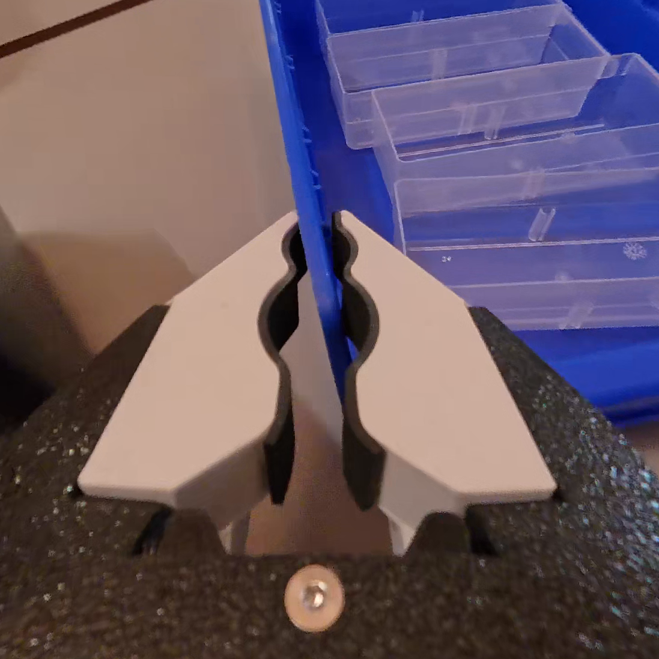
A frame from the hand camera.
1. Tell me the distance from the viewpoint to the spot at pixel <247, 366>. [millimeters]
about 84 mm
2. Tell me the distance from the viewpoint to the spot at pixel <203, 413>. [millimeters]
about 76 mm
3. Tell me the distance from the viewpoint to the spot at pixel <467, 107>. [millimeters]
about 244 mm
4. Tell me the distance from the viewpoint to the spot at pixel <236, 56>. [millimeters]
about 321 mm
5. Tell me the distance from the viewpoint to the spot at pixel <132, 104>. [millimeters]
about 299 mm
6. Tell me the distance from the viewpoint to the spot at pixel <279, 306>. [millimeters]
about 100 mm
